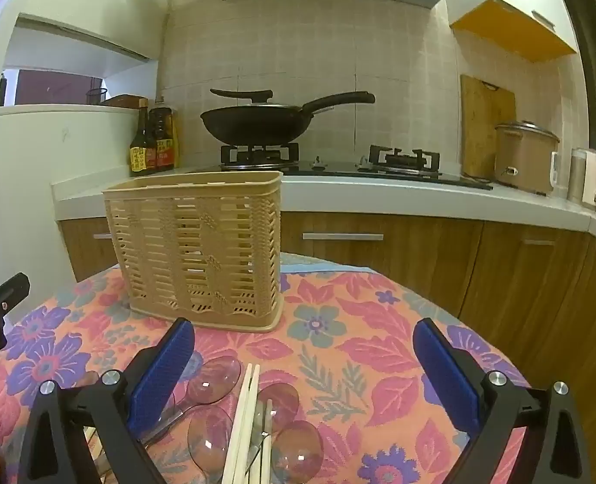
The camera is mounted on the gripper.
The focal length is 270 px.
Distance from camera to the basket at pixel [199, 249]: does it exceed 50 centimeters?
No.
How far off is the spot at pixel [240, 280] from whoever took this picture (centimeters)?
23.7 centimeters.
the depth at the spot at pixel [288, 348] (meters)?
0.232 meters.
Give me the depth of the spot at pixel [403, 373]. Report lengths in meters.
0.196 meters.
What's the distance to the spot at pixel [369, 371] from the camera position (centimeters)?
20.2 centimeters.
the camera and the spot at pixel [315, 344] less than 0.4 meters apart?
Yes.
